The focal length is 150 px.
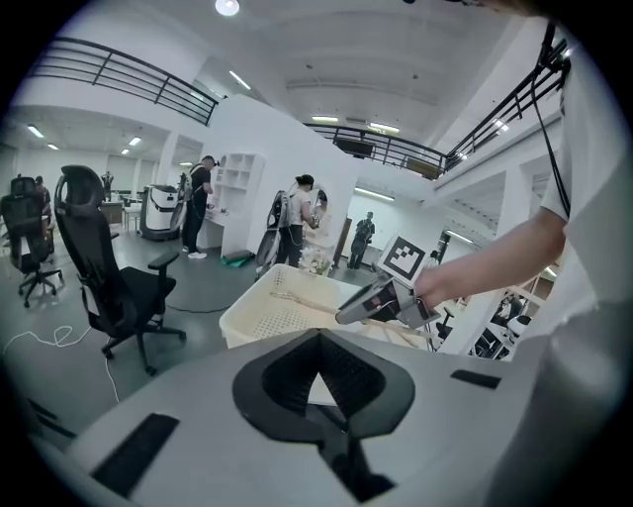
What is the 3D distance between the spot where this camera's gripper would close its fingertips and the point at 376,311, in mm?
167

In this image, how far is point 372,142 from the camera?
328.2cm

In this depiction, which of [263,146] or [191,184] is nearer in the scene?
[191,184]

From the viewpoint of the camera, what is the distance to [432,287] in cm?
21.4

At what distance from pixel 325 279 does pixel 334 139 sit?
4.447 meters

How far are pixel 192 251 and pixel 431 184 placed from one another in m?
5.132

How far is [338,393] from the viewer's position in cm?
7.0

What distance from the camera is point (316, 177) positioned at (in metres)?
2.236

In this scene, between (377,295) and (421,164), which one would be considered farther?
(421,164)

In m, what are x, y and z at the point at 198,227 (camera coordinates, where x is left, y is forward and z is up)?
(1.882, 2.017, 0.454)

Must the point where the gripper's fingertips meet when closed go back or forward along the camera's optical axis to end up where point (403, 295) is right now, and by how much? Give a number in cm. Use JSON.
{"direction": "forward", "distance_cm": 10.0}

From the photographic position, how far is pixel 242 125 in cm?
236.8

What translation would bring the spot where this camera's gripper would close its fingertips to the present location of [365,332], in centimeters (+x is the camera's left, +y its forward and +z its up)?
(-18.3, 41.9, -24.4)

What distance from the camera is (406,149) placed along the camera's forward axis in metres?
3.022

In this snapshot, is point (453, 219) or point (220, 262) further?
point (453, 219)

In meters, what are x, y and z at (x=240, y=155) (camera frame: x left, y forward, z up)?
(1.409, 2.333, 1.869)

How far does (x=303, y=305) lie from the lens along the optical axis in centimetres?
58.6

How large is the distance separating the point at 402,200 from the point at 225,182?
4.575m

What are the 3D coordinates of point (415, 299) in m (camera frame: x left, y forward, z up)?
(-0.166, 0.218, -0.073)

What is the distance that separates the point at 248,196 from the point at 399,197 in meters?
4.021

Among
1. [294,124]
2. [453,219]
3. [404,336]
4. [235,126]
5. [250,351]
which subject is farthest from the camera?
[453,219]

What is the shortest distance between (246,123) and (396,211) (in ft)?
14.484

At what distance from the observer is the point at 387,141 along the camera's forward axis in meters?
3.165

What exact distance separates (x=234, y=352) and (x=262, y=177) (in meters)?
2.972

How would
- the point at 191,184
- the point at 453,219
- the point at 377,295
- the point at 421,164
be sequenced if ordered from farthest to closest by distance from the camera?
the point at 453,219 > the point at 421,164 > the point at 191,184 > the point at 377,295

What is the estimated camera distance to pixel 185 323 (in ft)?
3.390

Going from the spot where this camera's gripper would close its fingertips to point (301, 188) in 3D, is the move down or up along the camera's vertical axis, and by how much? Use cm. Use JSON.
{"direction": "up", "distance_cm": 84.3}
